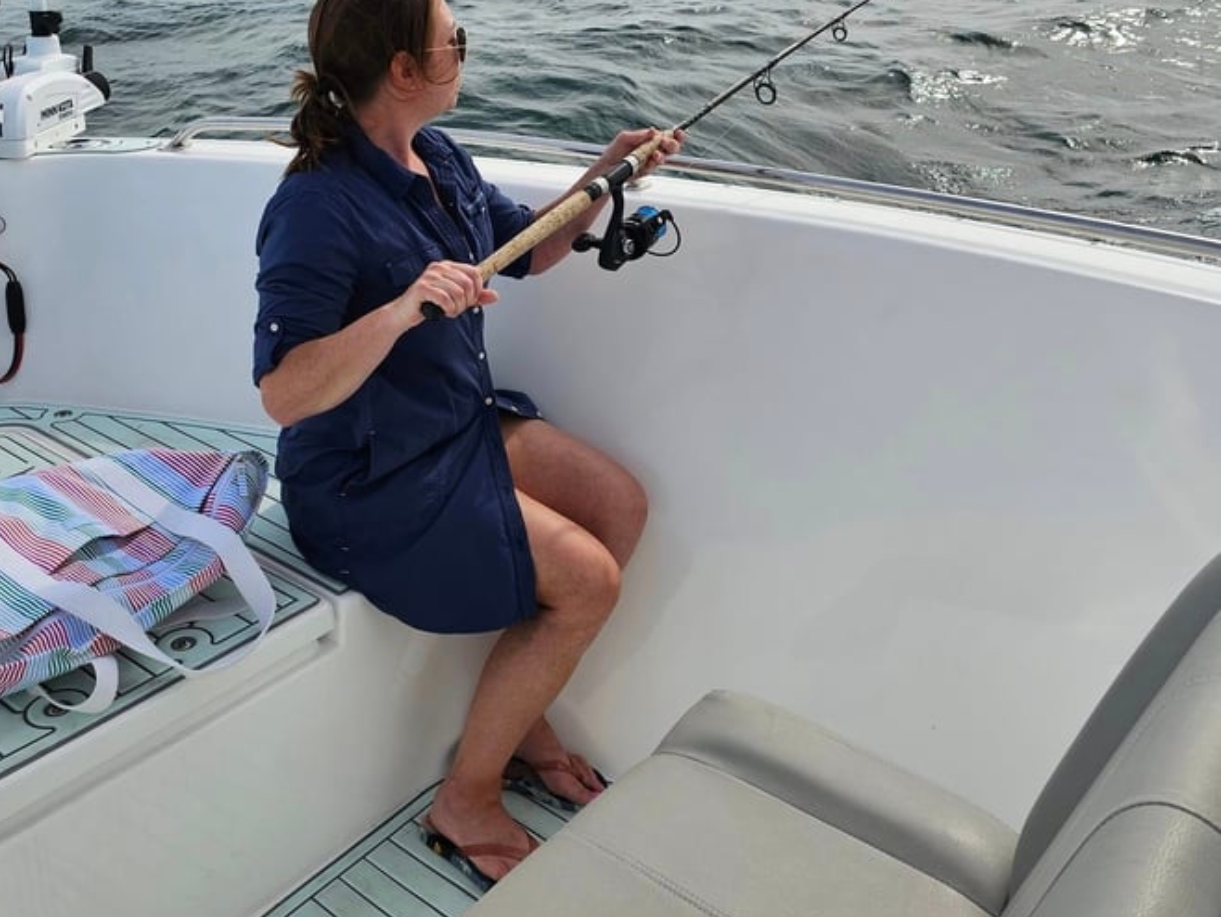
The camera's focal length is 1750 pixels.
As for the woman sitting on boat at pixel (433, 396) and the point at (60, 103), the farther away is the point at (60, 103).
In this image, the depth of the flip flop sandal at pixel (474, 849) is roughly 2.73 m.
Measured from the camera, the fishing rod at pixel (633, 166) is 2.75 m away.
